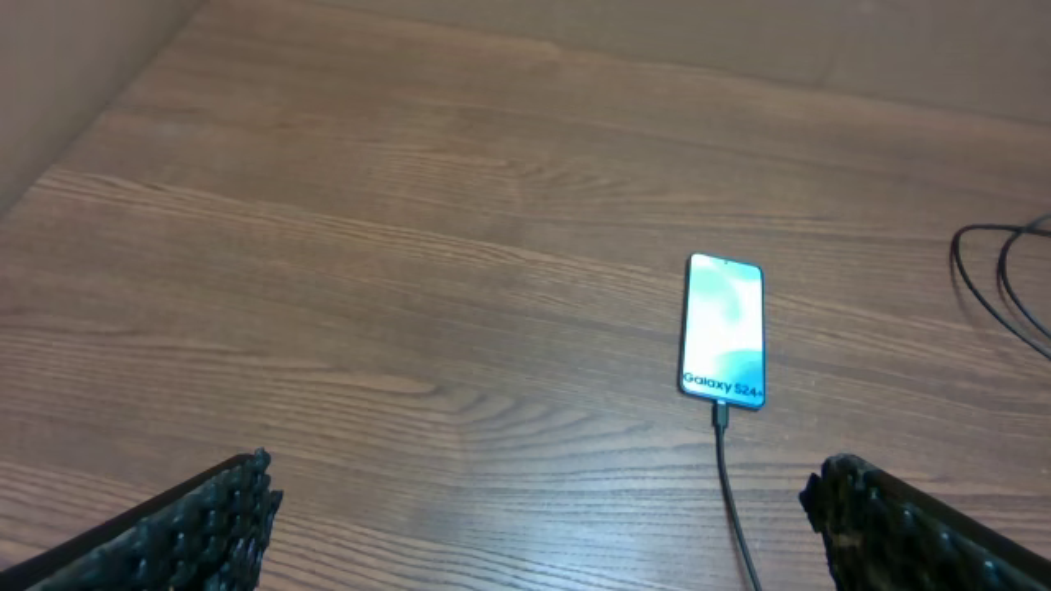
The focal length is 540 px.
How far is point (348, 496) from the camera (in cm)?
40.0
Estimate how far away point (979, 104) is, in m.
0.729
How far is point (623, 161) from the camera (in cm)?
62.3
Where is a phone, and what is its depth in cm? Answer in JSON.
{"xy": [725, 352], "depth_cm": 48.5}
